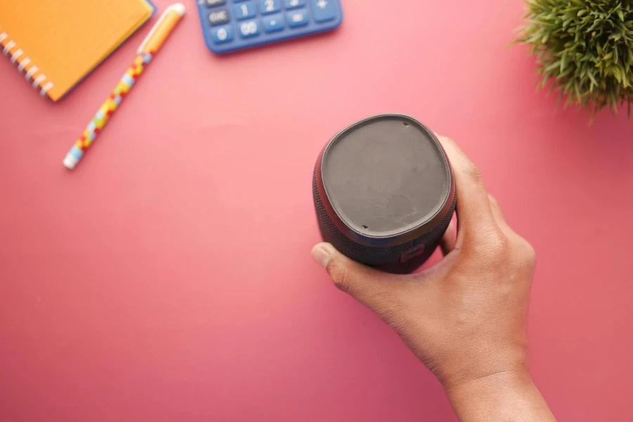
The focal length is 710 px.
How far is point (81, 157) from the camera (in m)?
0.545
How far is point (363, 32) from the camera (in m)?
0.543
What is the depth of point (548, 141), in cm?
54.5
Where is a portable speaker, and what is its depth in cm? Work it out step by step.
Location: (384, 193)
Edges: (377, 115), (392, 271)
Apparent size = √((392 − 377)² + (271 − 115)²) = 157 px
Actual size ≈ 8.8 cm
Distance = focal length × actual size ÷ apparent size = 710 × 8.8 ÷ 157 = 39.8 cm
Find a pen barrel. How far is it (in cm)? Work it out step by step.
Location: (107, 110)
Edges: (67, 167), (148, 53)
Apparent size = √((148 − 67)² + (167 − 53)²) = 140 px
Actual size ≈ 10.6 cm
Distance = focal length × actual size ÷ apparent size = 710 × 10.6 ÷ 140 = 53.8 cm
